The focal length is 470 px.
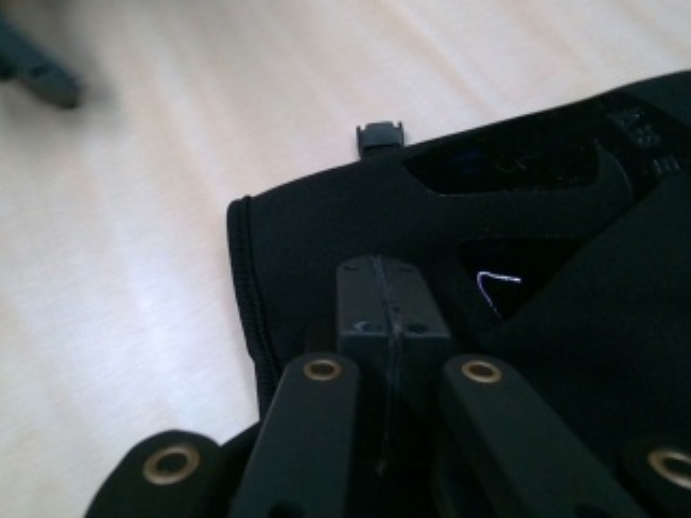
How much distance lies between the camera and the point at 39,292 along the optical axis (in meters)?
0.13

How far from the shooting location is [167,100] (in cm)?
15.7

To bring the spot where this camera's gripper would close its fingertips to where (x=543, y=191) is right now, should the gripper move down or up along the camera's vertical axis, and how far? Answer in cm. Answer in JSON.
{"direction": "up", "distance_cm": 2.3}

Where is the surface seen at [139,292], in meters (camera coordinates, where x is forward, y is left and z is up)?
(0.129, 0.058, -0.009)

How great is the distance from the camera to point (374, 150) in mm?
128

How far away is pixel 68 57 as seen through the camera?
17.0cm

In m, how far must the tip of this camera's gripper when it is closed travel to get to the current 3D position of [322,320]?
0.02

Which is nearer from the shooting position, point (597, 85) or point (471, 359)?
point (471, 359)

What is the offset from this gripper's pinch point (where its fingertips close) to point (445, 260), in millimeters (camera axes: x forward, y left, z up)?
(-4, -18, 6)

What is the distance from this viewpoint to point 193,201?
140 millimetres

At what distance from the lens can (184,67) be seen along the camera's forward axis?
0.534 feet

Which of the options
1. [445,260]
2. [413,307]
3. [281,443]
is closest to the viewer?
[281,443]

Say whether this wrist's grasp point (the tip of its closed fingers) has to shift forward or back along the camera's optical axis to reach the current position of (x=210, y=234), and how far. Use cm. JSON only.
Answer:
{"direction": "forward", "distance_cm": 2.2}

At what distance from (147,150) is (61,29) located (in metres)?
0.08

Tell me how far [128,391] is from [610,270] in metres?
0.12

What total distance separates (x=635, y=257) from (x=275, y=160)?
98mm

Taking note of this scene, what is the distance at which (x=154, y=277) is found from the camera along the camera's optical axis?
130 mm

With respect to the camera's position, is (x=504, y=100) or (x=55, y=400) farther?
(x=504, y=100)

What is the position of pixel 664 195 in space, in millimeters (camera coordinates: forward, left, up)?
(108, -72, 14)

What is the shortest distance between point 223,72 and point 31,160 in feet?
0.23

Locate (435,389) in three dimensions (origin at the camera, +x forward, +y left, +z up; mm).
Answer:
(77, -15, -21)

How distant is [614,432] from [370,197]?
0.07 m

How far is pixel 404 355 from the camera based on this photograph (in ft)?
0.25

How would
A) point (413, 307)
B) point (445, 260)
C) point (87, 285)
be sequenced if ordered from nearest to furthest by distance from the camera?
point (413, 307)
point (445, 260)
point (87, 285)

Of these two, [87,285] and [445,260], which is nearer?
[445,260]

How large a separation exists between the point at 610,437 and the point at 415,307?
0.05m

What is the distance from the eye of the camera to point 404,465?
0.268ft
